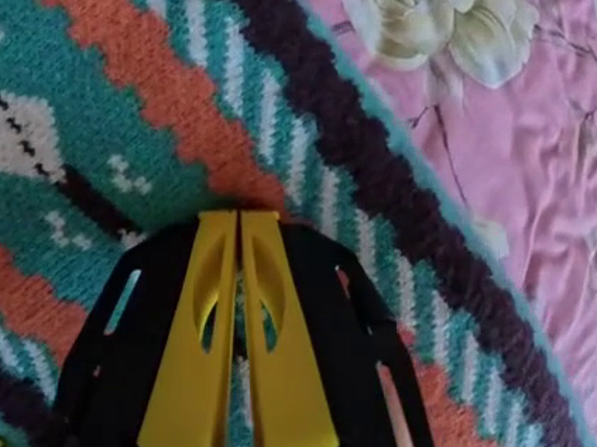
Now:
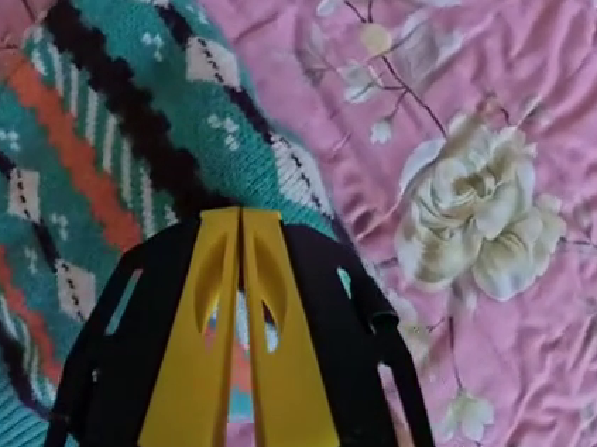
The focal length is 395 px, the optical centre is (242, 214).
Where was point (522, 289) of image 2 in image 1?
[510, 77]
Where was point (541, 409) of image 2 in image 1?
[551, 236]
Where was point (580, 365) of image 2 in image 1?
[581, 181]
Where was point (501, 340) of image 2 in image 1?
[499, 142]
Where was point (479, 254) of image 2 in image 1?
[453, 28]
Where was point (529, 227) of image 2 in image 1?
[502, 5]
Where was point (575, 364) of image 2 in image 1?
[576, 178]
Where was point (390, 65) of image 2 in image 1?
out of view
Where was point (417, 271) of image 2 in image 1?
[380, 44]
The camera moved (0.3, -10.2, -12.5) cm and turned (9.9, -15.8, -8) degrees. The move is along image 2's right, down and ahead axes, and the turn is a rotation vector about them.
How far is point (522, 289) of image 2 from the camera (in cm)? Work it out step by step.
Match in image 1: (510, 77)
Lens distortion: too large to triangulate
Estimated depth: about 31.7 cm
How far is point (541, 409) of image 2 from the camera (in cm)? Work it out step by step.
Match in image 1: (551, 236)
Lens distortion: too large to triangulate
Estimated depth: about 30.3 cm
